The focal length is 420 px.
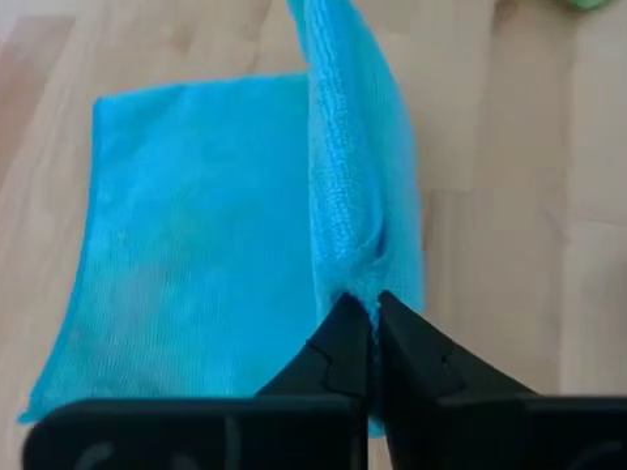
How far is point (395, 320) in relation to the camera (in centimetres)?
8.5

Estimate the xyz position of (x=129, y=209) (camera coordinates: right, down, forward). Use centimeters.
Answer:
(-10.5, -1.5, 24.7)

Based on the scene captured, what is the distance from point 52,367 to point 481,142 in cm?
25.8

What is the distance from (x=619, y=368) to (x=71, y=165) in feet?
1.034

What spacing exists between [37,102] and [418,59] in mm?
246

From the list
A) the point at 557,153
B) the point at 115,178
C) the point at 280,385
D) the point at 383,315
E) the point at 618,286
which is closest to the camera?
the point at 280,385

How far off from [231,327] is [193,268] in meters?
0.039

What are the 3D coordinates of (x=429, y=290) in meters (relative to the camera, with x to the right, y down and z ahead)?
(0.057, 0.027, 0.206)

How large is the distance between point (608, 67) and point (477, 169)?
0.093m

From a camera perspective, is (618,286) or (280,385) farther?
(618,286)

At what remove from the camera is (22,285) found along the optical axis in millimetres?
247

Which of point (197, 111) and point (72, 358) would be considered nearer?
point (72, 358)

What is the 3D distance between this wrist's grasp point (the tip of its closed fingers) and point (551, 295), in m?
0.132

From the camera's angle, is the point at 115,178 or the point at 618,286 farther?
the point at 115,178

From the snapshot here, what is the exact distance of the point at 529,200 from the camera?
0.687ft

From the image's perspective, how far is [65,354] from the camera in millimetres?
229

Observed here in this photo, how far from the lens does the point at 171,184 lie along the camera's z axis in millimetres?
246

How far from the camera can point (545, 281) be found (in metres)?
0.198

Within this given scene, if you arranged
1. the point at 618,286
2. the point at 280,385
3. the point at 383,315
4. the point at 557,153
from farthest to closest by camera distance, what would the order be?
the point at 557,153 > the point at 618,286 > the point at 383,315 > the point at 280,385

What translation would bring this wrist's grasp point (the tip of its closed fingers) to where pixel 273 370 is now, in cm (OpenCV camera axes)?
(-3.4, 4.6, 9.8)

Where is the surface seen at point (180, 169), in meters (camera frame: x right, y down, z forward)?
(-0.077, -0.038, 0.248)

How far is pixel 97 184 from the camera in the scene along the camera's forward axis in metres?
0.255

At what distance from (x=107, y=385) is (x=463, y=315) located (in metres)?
0.183

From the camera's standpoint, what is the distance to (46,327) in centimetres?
23.7

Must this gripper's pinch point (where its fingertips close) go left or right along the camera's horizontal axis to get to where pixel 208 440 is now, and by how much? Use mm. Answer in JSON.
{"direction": "left", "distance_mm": 23}

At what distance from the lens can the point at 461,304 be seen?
20.1 cm

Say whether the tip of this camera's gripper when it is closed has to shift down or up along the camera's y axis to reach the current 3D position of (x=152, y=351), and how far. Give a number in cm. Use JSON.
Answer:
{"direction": "down", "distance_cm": 4.0}
